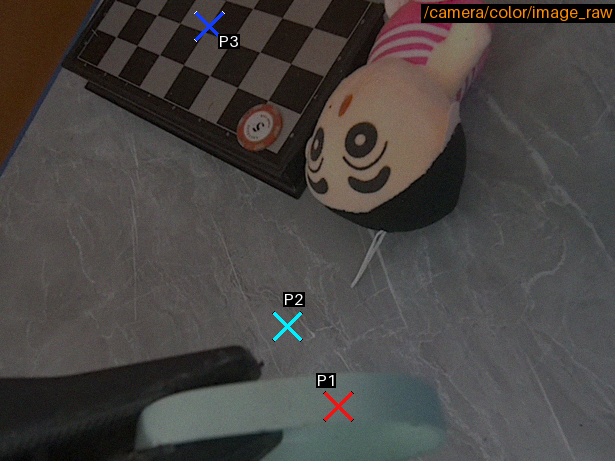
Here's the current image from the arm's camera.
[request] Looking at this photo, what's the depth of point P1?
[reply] 8.5 centimeters
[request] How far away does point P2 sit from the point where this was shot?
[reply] 40.5 centimeters
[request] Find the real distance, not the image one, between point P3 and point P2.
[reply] 28.0 centimeters
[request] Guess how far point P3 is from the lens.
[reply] 50.8 centimeters
